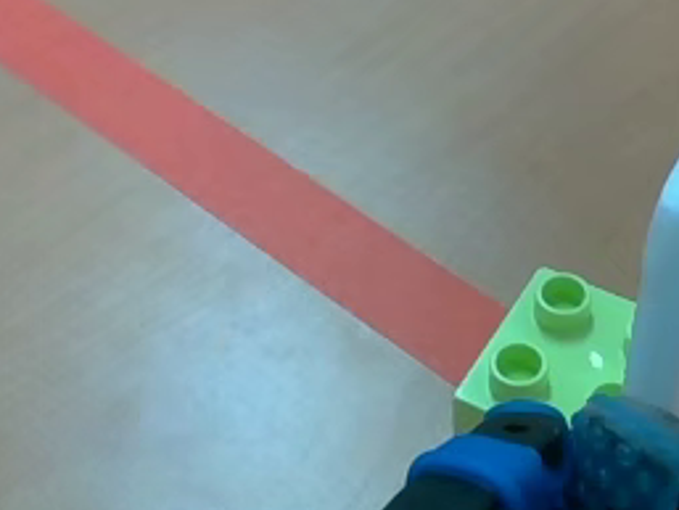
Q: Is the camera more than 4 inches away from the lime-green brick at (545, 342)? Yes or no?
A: Yes.
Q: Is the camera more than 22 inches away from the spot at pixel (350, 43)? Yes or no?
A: No.
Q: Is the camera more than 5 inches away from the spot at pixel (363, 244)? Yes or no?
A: Yes.
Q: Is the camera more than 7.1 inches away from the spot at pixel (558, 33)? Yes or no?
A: Yes.
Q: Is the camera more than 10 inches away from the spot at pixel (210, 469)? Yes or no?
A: No.
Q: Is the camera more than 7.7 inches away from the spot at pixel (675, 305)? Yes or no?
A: No.
